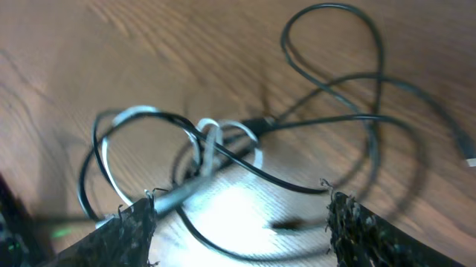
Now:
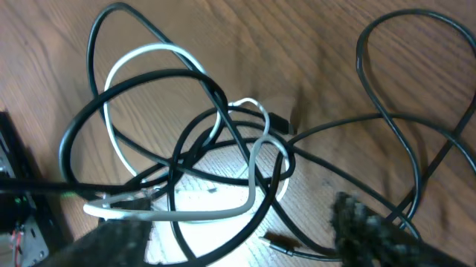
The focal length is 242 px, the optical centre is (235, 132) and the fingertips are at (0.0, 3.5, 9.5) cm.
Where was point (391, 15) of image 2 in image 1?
[298, 15]
